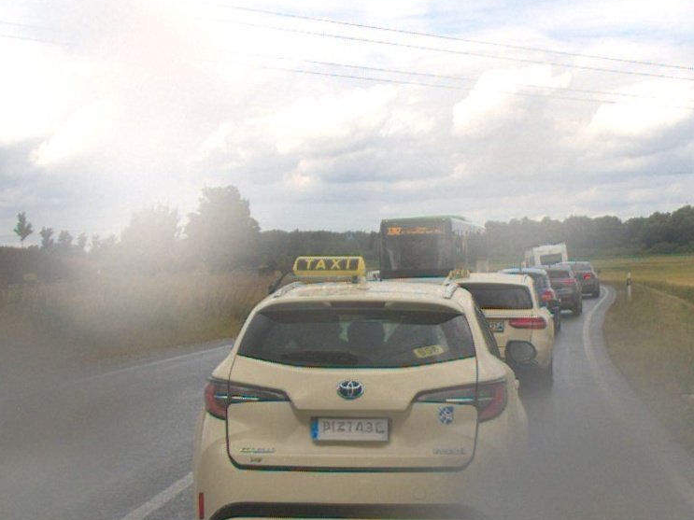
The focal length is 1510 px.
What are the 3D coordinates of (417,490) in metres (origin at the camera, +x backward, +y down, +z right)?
(-7.07, 1.03, 0.33)

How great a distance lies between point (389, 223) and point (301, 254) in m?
42.7

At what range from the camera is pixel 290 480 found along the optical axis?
23.4 ft

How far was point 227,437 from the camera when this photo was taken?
7.22m

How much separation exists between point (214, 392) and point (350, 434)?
736 millimetres

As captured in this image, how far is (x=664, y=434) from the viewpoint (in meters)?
14.0

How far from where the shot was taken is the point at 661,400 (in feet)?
55.7

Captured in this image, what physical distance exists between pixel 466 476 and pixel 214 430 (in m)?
1.23

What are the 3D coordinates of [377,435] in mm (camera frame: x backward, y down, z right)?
(-7220, 803, 151)

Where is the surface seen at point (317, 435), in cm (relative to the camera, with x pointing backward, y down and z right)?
(-716, 79, -14)

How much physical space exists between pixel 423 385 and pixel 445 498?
52cm

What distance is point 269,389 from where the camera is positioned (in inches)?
284

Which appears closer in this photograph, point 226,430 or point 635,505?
point 226,430

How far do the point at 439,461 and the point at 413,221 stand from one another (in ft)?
144

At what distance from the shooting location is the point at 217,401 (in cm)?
742

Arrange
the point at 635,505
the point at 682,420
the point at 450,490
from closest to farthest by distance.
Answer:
1. the point at 450,490
2. the point at 635,505
3. the point at 682,420

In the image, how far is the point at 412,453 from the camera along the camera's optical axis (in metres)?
7.09

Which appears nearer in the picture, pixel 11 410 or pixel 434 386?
pixel 434 386

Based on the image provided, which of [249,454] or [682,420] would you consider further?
[682,420]

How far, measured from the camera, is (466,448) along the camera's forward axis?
7.12 m

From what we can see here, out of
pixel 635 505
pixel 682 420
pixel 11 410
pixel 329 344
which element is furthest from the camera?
pixel 11 410

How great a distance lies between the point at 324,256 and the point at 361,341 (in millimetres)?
791

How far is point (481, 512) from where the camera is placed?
23.4 ft
